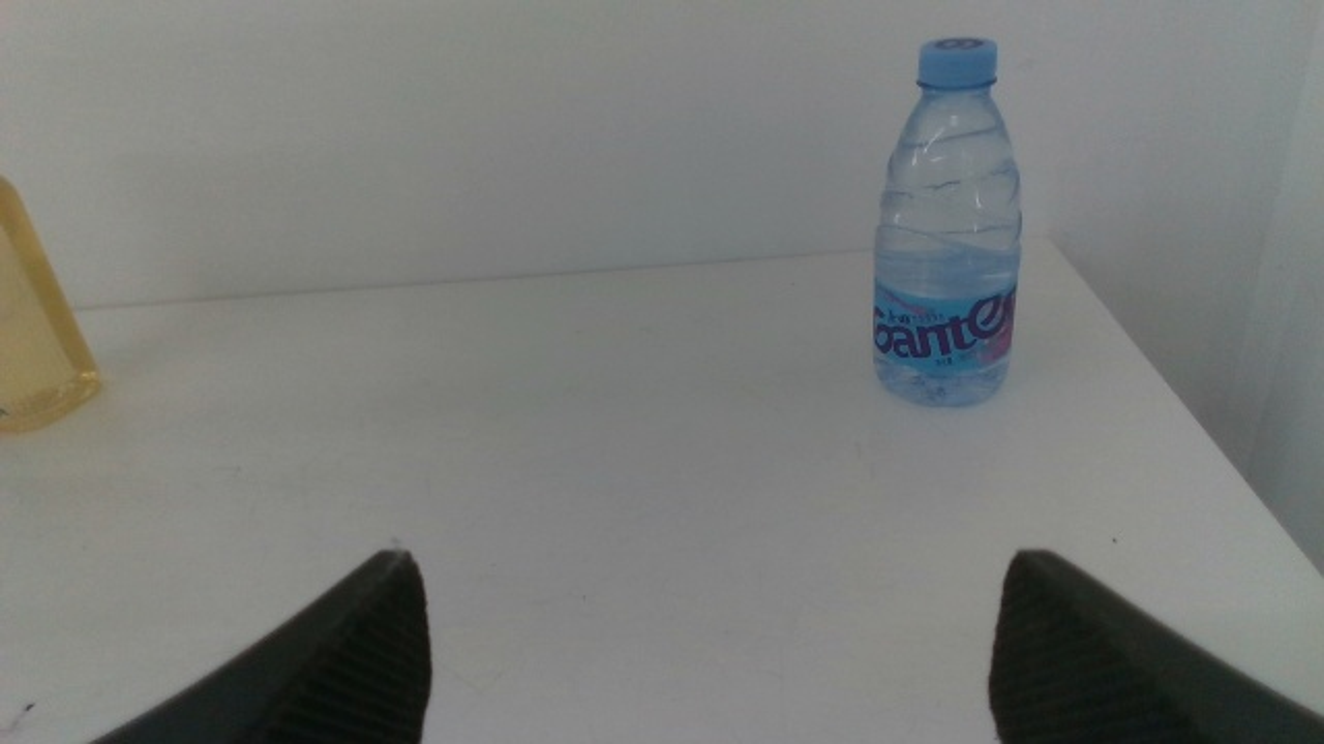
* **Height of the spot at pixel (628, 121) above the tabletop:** 100 mm
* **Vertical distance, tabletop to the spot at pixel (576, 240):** 22 mm
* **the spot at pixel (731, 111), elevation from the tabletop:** 102 mm
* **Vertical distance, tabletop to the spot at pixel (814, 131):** 85 mm
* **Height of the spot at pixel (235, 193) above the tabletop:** 70 mm
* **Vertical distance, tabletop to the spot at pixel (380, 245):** 27 mm
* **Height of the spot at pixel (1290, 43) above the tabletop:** 118 mm
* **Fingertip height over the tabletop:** 168 mm
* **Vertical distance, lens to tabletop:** 255 mm
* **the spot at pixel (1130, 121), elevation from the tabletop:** 78 mm
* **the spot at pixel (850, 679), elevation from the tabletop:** 0 mm
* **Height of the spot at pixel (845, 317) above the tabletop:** 0 mm
